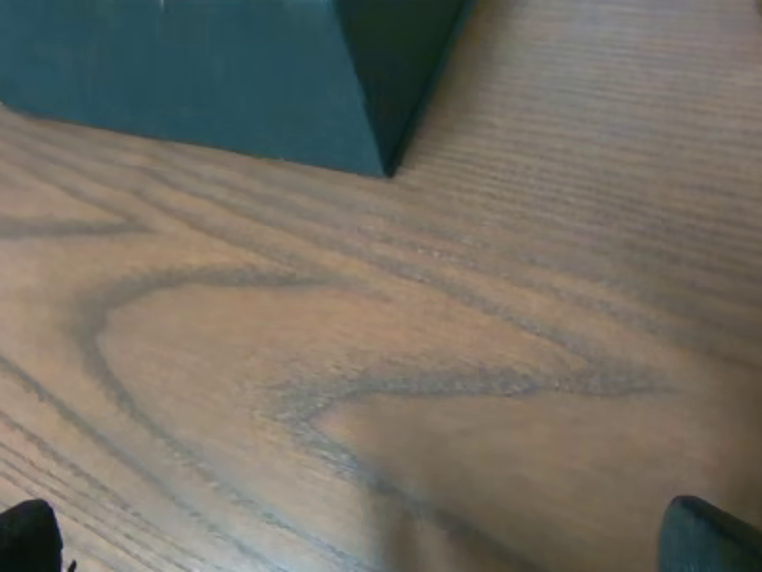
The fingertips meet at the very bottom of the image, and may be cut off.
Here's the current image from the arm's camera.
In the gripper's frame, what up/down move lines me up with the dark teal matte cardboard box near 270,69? Shift 6.3 cm up.
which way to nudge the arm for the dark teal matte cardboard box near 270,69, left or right Going by the photo, left.
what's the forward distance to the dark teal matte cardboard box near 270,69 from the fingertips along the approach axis Around 14.3 cm to go.
